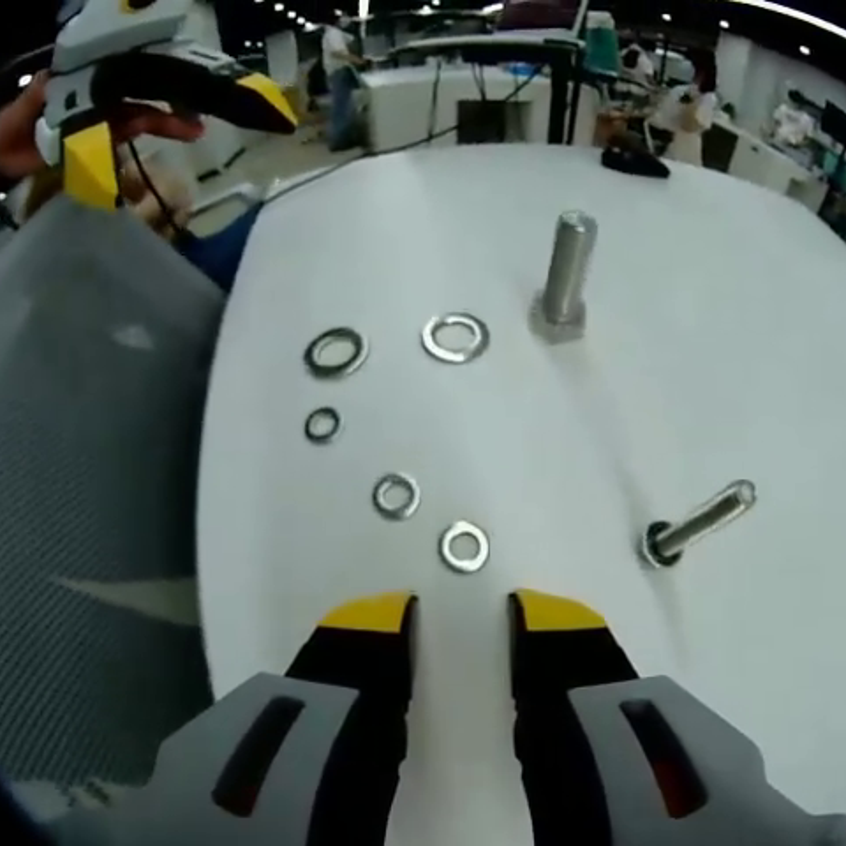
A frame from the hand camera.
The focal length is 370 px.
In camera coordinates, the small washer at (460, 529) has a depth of 13.9 centimeters.
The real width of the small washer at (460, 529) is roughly 1.9 centimeters.
